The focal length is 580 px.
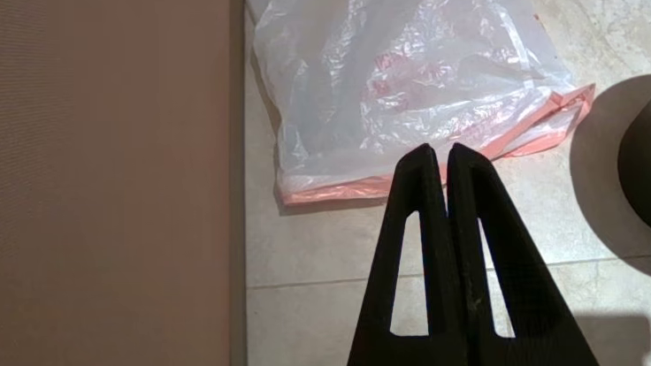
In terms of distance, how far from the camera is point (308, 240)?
2.270 feet

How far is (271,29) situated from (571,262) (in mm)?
475

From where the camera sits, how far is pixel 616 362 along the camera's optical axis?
624 millimetres

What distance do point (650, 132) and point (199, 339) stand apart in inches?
20.12

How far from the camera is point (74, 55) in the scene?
401mm

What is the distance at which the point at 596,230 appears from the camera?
0.672 m

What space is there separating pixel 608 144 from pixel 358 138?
32.2 centimetres

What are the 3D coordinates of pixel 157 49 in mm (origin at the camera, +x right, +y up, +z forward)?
(-137, 109, 494)

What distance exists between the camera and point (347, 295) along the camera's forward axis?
67.0 cm

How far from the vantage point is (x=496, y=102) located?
0.730m

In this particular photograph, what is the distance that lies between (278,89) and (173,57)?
0.193m

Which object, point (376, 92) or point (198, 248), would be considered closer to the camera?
point (198, 248)

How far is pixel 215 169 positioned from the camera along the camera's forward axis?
611 millimetres

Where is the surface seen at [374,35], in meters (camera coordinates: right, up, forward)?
(0.059, 0.179, 0.704)

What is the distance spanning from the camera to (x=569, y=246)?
0.668 m

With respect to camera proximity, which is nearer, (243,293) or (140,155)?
(140,155)

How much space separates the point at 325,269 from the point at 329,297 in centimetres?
3.3

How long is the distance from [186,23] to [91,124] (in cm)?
19.8

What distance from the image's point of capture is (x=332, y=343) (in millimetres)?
655

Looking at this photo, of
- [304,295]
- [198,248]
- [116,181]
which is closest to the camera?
[116,181]

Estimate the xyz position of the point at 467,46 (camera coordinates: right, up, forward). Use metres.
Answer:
(0.185, 0.181, 0.752)

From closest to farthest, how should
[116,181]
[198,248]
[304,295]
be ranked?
1. [116,181]
2. [198,248]
3. [304,295]

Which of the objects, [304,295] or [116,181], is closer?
[116,181]
